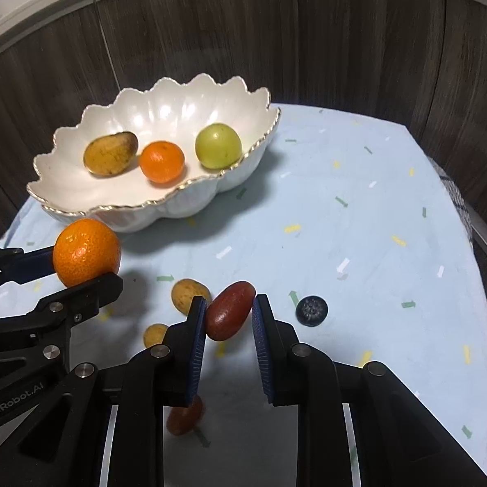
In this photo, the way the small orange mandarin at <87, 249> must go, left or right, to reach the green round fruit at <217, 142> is right.
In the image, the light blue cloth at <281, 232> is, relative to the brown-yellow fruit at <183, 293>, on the right.
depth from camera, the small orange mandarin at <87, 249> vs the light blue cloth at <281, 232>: closer
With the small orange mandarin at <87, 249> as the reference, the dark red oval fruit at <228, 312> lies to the right in the picture.
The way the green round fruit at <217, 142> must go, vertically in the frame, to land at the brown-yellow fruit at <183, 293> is down.
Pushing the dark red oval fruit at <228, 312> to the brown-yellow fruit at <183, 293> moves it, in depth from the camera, farther
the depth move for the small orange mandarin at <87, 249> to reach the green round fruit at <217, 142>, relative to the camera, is farther
